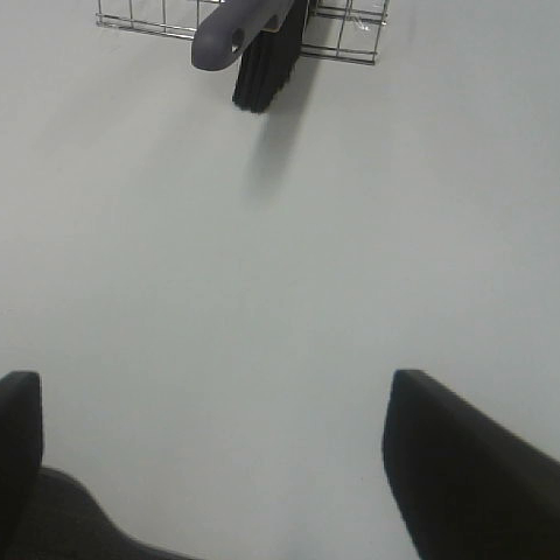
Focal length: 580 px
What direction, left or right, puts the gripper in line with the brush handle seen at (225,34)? right
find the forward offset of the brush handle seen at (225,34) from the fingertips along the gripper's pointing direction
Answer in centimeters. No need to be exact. 29
